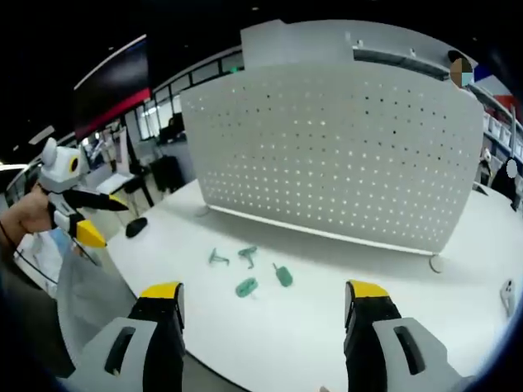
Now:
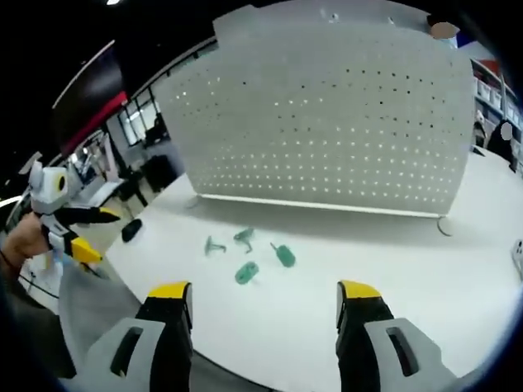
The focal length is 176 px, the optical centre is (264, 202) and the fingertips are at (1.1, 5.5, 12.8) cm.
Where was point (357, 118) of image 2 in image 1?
[369, 144]
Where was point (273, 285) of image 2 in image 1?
[272, 303]
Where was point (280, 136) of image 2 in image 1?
[293, 157]
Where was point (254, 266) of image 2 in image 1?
[254, 282]
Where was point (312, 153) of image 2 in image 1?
[322, 173]
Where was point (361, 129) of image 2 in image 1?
[372, 156]
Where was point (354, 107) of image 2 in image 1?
[368, 135]
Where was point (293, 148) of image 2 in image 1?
[304, 170]
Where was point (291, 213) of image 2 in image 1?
[294, 237]
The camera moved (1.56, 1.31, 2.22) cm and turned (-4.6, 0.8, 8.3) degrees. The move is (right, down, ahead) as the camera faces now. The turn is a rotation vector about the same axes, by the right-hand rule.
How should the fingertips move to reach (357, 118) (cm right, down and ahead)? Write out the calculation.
In image 1: (369, 144)
Lens distortion: too large to triangulate
Depth ≈ 23.2 cm
Right of the camera ≈ 15.1 cm
Down from the camera ≈ -13.7 cm
From the fingertips = (right, down, depth) − fingertips = (15.1, -13.7, 23.2) − (1.1, 5.5, 12.8) = (14.0, -19.2, 10.4) cm
Is that point where the fingertips would close? no
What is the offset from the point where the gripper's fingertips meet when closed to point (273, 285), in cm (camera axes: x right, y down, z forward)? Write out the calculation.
In image 1: (272, 303)
Lens distortion: too large to triangulate
Depth ≈ 25.9 cm
Right of the camera ≈ 1.5 cm
Down from the camera ≈ 13.4 cm
From the fingertips = (right, down, depth) − fingertips = (1.5, 13.4, 25.9) − (1.1, 5.5, 12.8) = (0.4, 7.9, 13.1) cm
Is that point where the fingertips would close? no
